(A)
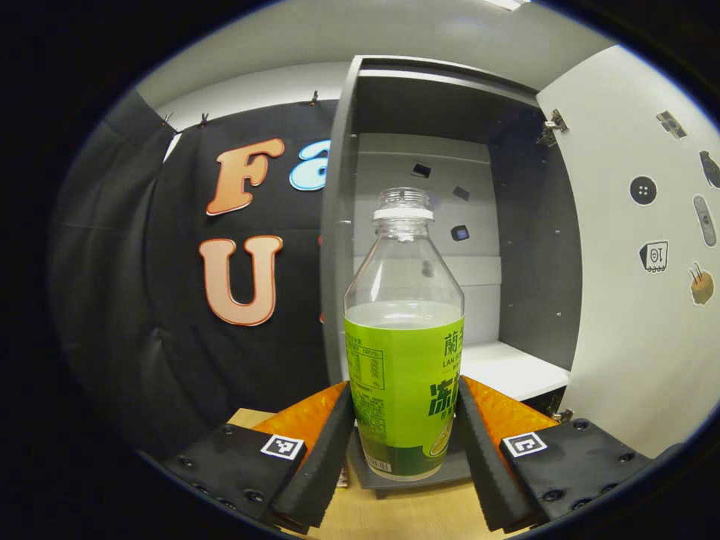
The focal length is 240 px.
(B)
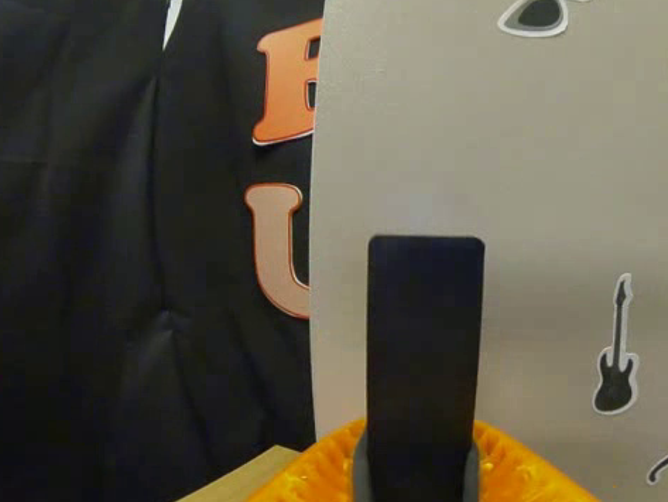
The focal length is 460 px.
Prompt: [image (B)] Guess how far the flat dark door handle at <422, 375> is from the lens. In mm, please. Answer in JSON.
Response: {"value_mm": 124}

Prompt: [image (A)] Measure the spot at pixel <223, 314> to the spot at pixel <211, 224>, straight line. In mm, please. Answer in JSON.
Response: {"value_mm": 328}

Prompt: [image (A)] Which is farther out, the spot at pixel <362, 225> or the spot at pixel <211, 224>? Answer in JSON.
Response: {"value": "spot at pixel <211, 224>"}

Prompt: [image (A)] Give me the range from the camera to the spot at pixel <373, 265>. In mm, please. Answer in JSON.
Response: {"value_mm": 115}

